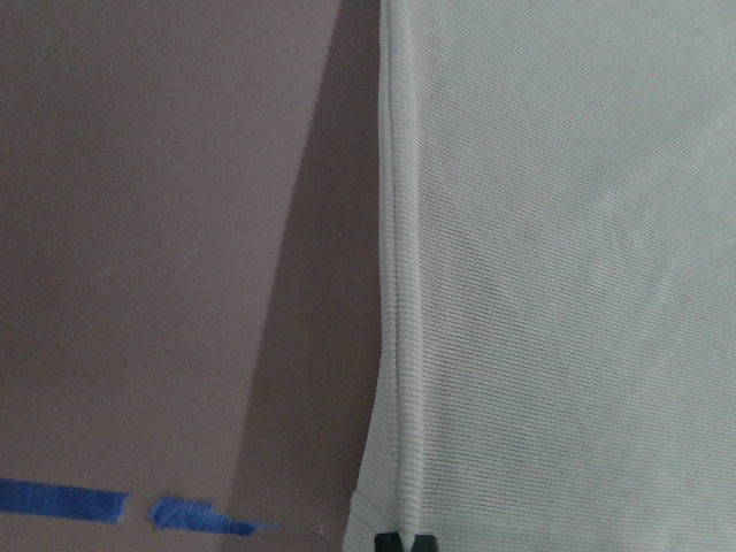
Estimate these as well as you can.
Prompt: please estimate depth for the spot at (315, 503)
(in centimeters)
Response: 20.5 cm

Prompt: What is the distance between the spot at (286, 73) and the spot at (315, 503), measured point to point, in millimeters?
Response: 172 mm

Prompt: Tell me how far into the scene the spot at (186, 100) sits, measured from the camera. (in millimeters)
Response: 206 mm

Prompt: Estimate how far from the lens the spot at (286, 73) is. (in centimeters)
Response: 22.1 cm

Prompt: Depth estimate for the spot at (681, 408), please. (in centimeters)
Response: 27.6 cm

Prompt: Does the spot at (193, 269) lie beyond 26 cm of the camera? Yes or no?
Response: No

